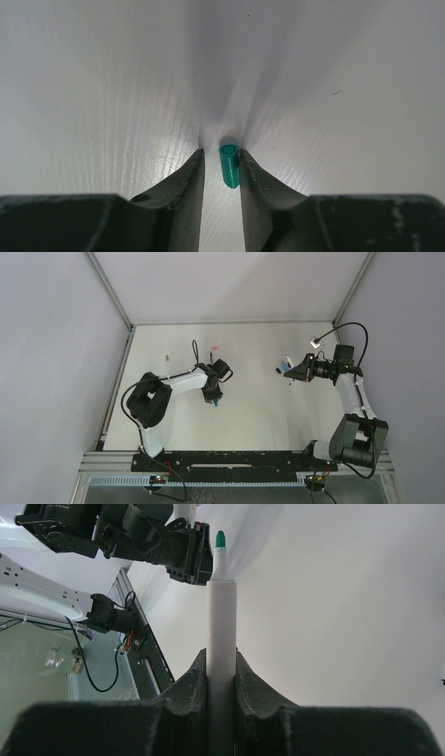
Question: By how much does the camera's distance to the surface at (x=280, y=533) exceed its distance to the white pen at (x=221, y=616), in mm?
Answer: 304

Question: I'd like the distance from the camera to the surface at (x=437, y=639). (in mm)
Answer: 229

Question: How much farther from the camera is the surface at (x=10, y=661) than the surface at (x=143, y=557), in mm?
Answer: 531

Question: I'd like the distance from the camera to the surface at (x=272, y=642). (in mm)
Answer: 362

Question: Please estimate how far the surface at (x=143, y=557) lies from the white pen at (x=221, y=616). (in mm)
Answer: 295

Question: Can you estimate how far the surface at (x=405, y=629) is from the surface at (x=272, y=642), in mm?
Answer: 164

